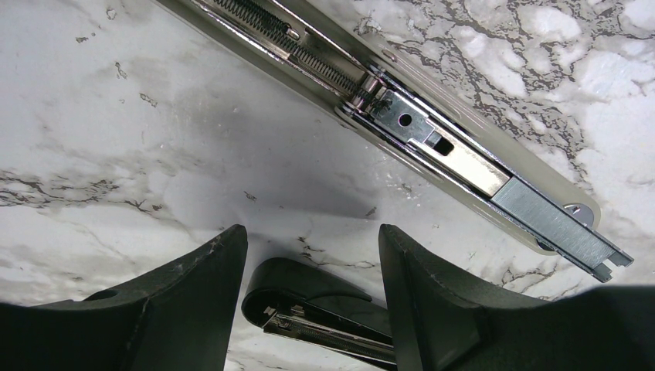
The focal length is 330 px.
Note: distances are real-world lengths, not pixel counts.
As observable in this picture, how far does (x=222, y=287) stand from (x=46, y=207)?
0.093 meters

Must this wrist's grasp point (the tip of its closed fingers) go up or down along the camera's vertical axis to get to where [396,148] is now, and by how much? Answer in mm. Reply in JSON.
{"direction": "up", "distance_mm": 33}

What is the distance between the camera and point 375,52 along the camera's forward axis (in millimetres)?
120

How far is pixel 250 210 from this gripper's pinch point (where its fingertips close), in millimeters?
30

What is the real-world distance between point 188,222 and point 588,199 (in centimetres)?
19.3

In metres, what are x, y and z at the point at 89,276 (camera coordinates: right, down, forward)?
(-0.118, 0.042, 0.161)

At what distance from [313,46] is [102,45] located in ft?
0.241

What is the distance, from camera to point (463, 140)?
0.373 feet

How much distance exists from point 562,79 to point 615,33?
0.022m

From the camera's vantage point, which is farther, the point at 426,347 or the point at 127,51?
the point at 127,51

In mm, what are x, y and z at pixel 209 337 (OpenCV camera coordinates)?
(-36, 44, 99)

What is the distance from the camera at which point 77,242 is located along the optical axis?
15.1 centimetres

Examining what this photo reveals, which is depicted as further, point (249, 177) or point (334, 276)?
point (334, 276)

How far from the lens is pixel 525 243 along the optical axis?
17.6 cm

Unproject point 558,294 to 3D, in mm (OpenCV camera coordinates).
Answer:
(139, 64, 202)

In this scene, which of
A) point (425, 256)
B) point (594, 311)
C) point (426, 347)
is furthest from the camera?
point (425, 256)

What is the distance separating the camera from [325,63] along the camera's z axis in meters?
0.101

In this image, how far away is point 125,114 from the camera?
0.124m

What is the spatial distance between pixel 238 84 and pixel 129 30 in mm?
38

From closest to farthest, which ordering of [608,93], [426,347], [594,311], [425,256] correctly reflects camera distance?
[594,311]
[426,347]
[425,256]
[608,93]

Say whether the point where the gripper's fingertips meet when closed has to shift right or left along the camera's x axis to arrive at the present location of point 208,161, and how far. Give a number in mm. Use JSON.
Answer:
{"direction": "left", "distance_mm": 43}

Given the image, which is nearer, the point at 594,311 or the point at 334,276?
the point at 594,311

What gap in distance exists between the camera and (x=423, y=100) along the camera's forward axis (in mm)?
106

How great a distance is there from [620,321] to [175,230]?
0.156 meters

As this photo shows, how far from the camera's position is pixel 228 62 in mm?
118

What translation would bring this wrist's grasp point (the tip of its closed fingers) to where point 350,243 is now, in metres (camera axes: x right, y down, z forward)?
(0.017, 0.008, 0.016)

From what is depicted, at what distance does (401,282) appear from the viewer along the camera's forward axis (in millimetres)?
107
